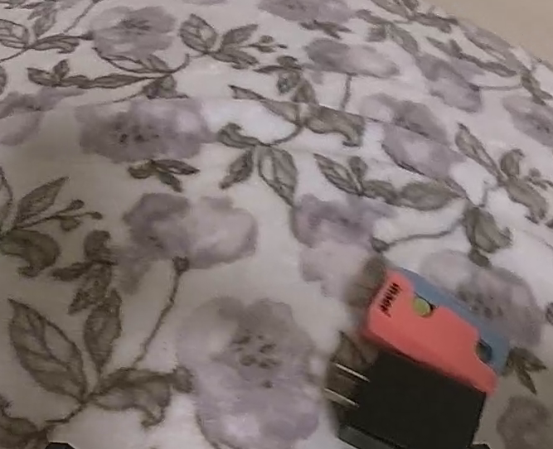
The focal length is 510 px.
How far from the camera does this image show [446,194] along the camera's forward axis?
0.934 feet

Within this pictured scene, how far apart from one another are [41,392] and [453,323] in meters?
0.19

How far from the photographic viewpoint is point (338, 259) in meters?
0.26

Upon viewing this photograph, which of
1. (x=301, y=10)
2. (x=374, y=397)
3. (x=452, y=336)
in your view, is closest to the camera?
(x=374, y=397)

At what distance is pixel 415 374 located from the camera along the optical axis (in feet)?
0.66

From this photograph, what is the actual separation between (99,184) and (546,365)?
0.855 feet

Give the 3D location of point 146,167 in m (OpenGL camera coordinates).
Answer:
(-0.071, 0.033, -0.275)

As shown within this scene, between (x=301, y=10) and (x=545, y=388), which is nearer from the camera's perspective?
(x=545, y=388)

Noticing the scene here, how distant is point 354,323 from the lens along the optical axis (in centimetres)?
23.9

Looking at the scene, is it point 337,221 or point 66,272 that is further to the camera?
point 337,221

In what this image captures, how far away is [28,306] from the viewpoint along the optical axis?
0.719 feet

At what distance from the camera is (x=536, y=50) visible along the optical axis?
431 millimetres

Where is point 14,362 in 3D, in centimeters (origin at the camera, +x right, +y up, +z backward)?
(-11.9, -5.9, -20.3)

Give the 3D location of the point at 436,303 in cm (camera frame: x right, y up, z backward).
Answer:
(7.6, -3.6, -23.1)

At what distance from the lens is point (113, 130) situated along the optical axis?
0.926ft

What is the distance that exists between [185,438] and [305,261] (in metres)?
0.10

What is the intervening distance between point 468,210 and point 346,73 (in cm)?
13.3

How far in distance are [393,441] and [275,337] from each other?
0.07 m

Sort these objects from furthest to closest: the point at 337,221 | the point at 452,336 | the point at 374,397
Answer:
1. the point at 337,221
2. the point at 452,336
3. the point at 374,397

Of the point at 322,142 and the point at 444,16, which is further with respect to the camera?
the point at 444,16

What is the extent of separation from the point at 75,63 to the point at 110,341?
0.681 ft

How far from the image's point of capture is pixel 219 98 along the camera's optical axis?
301 millimetres

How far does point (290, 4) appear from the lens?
0.39m
